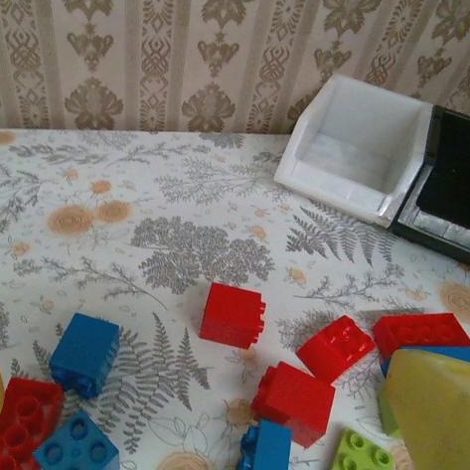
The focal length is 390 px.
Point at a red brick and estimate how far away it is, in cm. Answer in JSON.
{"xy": [233, 313], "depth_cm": 27.5}
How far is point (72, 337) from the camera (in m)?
0.250
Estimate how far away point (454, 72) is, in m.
0.498
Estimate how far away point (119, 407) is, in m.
0.252
